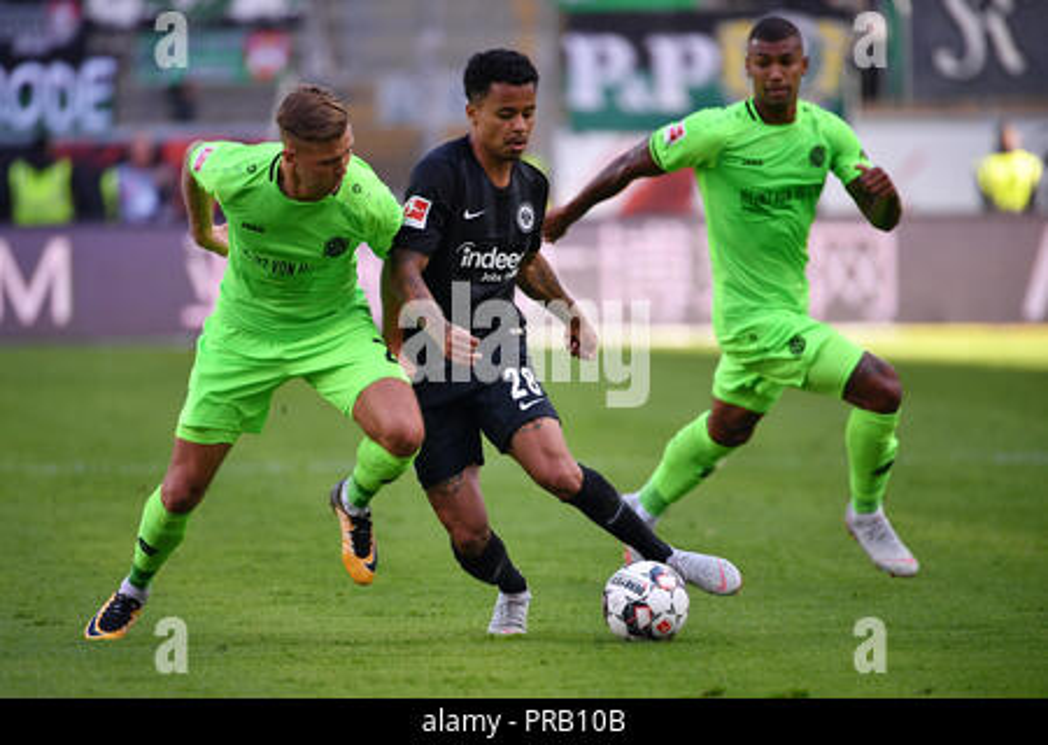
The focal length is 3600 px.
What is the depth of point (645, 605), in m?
13.180
